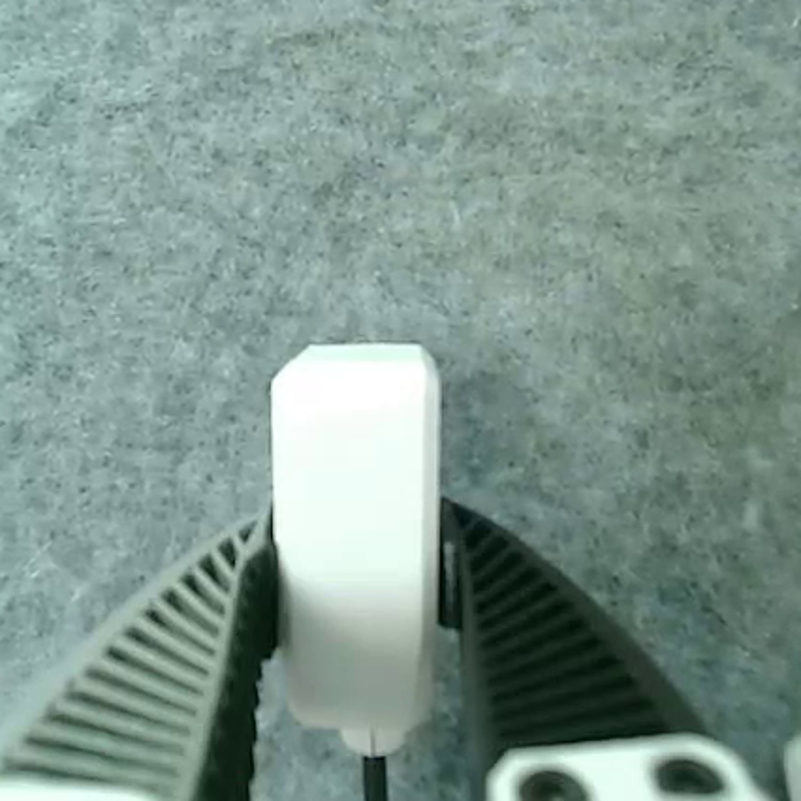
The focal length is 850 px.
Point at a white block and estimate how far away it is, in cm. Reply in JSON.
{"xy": [354, 407], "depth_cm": 11.2}
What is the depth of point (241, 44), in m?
0.207
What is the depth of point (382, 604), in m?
0.115
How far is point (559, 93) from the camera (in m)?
0.203
